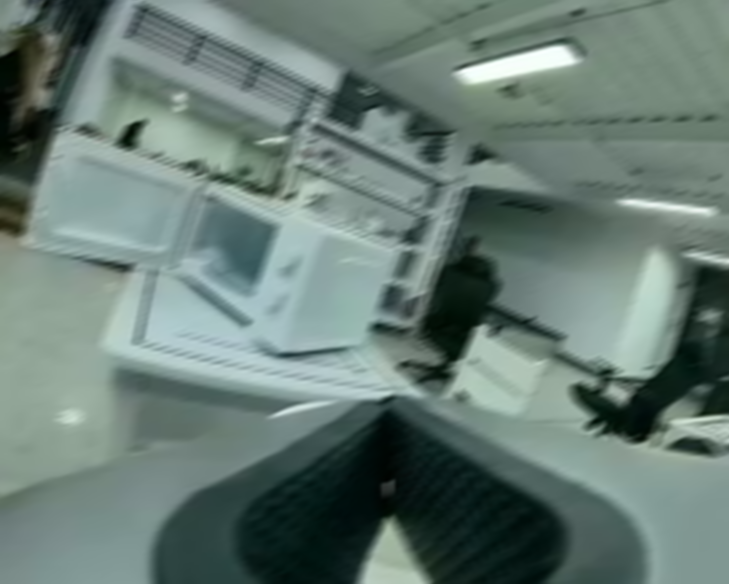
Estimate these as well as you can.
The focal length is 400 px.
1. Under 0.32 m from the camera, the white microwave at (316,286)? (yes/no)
no
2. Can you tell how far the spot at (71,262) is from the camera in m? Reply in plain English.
Roughly 2.84 m from the viewpoint.
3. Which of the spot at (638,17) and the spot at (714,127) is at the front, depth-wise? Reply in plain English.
Should be the spot at (638,17).
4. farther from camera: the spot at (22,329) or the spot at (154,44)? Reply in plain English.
Farther: the spot at (154,44)
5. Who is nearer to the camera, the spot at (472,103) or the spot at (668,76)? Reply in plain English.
The spot at (668,76).
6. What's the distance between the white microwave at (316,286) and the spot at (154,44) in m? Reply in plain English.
Roughly 5.05 m.
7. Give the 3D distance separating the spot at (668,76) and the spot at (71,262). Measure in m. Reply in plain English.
Approximately 4.86 m.
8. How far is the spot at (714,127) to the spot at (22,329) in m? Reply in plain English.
Roughly 4.98 m.
